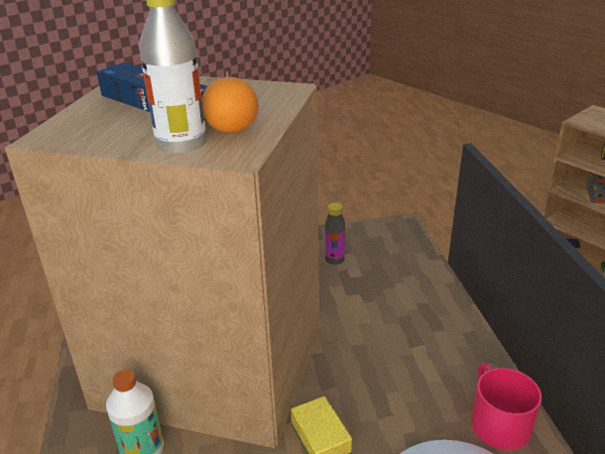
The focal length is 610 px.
Q1. Which is more close to camera, the sponge @ (321, 432) or the surface at (12, 316)?
[A] the sponge @ (321, 432) [B] the surface at (12, 316)
A1. [A] the sponge @ (321, 432)

Q2. Estimate how far from the lens the bottle @ (134, 419) is.
[A] 0.414 m [B] 0.861 m [C] 1.791 m [D] 3.726 m
A2. [B] 0.861 m

Q3. Find the depth of the surface at (545, 393).
[A] 0.260 m [B] 1.189 m [C] 2.545 m [D] 0.556 m
A3. [B] 1.189 m

